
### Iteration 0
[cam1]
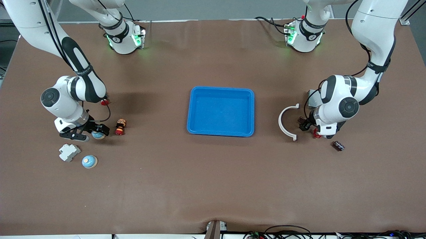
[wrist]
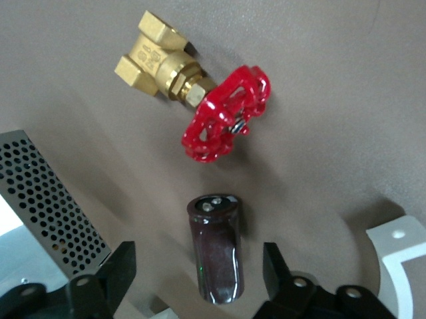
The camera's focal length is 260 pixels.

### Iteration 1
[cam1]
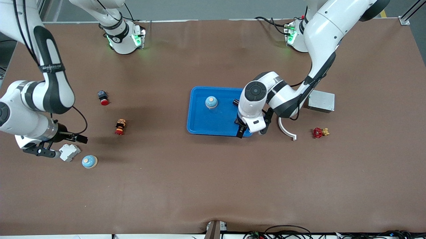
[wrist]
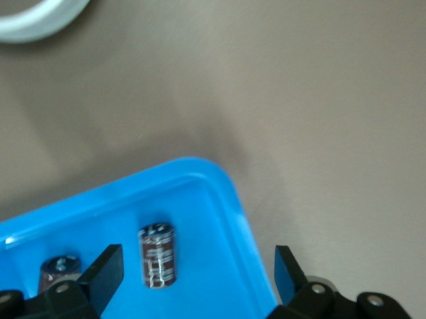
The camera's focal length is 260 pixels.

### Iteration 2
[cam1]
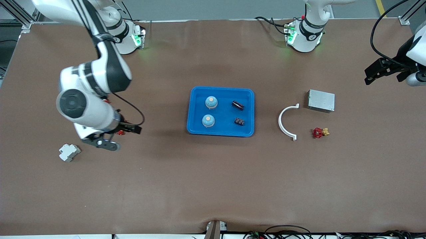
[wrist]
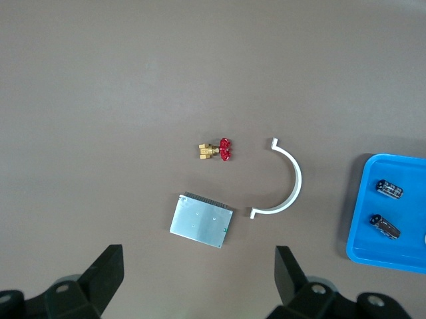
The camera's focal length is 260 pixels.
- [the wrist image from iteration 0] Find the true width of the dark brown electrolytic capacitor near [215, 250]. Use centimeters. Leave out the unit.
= 2.7
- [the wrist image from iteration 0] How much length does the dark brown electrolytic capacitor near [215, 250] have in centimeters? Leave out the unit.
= 6.5
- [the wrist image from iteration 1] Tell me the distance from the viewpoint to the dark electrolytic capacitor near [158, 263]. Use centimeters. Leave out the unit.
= 20.5
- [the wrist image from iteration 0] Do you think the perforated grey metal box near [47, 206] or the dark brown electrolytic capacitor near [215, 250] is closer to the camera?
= dark brown electrolytic capacitor
